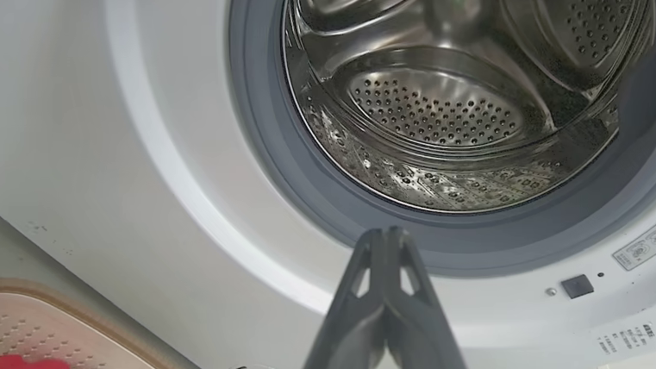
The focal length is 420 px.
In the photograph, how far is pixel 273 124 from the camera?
0.353m

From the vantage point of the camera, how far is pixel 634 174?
28.3cm

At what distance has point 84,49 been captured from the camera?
33.9 cm

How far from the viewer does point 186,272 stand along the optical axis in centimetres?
44.8

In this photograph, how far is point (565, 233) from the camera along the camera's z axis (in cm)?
32.5

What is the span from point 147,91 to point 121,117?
0.029 metres

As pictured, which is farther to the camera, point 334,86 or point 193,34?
point 334,86

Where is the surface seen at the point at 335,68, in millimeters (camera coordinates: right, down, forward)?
(14, -191, 720)

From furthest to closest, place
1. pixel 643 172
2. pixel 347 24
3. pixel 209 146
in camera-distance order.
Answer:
pixel 347 24 → pixel 209 146 → pixel 643 172

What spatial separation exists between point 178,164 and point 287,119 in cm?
10.3

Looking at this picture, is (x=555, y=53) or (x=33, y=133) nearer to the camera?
(x=33, y=133)

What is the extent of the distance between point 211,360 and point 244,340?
7.7 cm

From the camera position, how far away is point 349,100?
736mm

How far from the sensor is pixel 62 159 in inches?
16.03

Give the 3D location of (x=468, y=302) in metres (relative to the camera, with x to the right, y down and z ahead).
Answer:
(0.136, 0.115, 0.393)

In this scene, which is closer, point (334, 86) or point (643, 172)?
point (643, 172)

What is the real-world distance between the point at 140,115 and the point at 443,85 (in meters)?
0.476

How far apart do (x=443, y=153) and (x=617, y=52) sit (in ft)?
1.005

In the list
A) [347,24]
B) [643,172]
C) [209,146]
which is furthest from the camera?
[347,24]

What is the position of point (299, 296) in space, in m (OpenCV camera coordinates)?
(-0.028, 0.111, 0.425)

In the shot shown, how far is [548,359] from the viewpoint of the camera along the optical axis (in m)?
0.376

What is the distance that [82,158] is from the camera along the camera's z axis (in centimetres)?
39.9

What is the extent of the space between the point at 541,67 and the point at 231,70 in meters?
0.510
